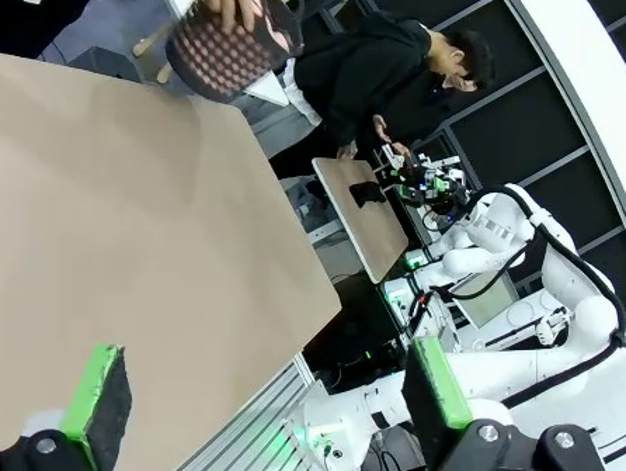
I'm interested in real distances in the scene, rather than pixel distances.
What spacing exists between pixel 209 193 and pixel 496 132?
429.9cm

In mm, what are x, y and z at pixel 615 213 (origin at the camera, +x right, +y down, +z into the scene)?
(2965, -186, 4378)

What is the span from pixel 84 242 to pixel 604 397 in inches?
174.07

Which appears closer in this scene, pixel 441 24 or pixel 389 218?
pixel 389 218

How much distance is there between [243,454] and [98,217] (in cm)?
52.8

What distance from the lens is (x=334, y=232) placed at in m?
2.251

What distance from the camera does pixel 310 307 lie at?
1.123 metres

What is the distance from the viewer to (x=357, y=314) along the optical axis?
2.153 m

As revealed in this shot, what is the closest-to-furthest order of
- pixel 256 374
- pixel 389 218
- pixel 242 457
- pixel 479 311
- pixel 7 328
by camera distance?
1. pixel 7 328
2. pixel 256 374
3. pixel 242 457
4. pixel 389 218
5. pixel 479 311

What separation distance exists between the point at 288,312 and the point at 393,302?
1.231m

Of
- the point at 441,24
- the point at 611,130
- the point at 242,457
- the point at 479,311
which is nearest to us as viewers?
the point at 242,457

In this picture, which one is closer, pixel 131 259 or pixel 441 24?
pixel 131 259

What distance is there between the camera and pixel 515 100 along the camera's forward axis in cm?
453.4

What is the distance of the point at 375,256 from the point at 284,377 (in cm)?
119.2

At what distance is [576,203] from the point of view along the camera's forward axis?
4.512 meters

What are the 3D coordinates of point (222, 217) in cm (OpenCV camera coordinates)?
(-17.0, -3.4, 94.9)

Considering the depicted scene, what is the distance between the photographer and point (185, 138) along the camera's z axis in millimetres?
953

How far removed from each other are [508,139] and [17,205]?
4.769 m

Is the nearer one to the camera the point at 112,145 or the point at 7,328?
the point at 7,328

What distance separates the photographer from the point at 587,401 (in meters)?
3.839

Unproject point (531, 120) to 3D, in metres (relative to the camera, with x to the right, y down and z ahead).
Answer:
(2.119, -1.079, 4.524)

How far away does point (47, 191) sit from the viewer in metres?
0.567

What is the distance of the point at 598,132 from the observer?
13.242ft
